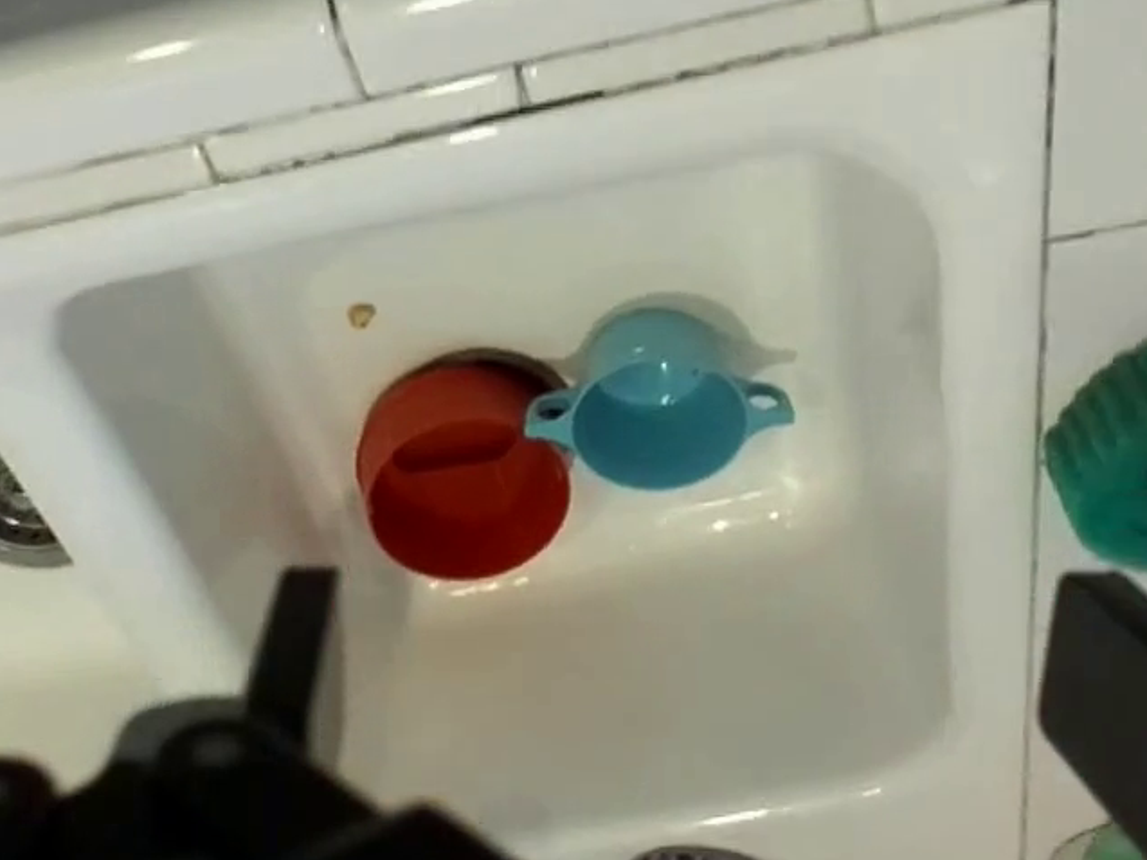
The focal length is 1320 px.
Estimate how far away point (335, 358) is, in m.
0.768
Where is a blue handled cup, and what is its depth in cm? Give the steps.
Location: (661, 416)
Endpoints: (602, 475), (726, 343)
Span in the image = sqrt((726 - 602)^2 + (475 - 343)^2) = 181 px
Actual span ≈ 10.3 cm
Distance = focal length * actual span / span in the image = 1320 * 10.3 / 181 = 75.1 cm
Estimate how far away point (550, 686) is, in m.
0.818
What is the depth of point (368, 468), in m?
0.760
